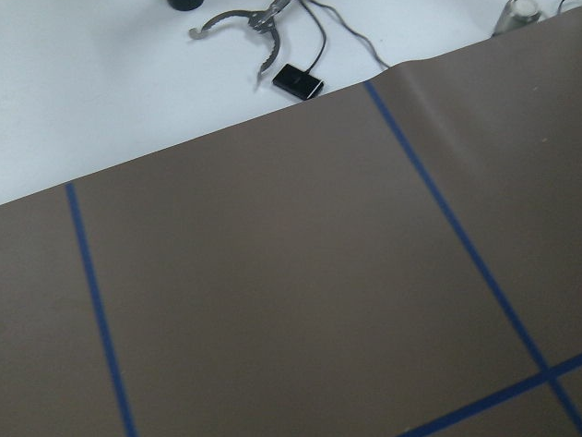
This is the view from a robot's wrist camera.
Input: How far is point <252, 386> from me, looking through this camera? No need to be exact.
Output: It's about 430 mm away.
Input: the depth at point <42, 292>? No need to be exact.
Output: Approximately 475 mm.
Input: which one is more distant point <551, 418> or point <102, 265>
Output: The farther one is point <102, 265>.
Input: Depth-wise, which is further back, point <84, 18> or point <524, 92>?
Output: Point <84, 18> is deeper.
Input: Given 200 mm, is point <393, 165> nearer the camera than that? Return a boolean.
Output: false
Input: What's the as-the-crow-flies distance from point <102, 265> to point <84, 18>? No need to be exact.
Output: Straight line: 524 mm.
